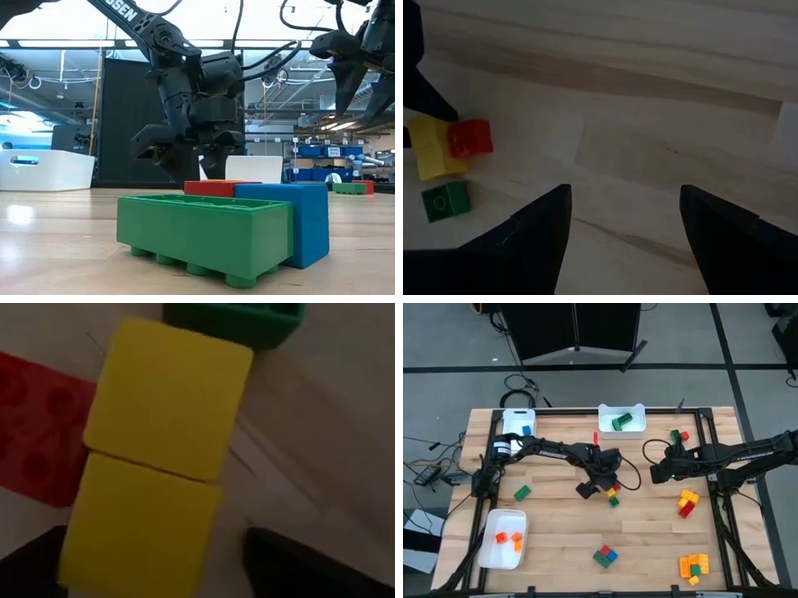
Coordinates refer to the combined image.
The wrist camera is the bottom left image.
- point (351, 405) depth estimate: 11.4 centimeters
- the red block @ (21, 427) depth estimate: 8.6 centimeters
- the yellow block @ (152, 479) depth estimate: 7.8 centimeters
- point (328, 368) depth estimate: 11.4 centimeters
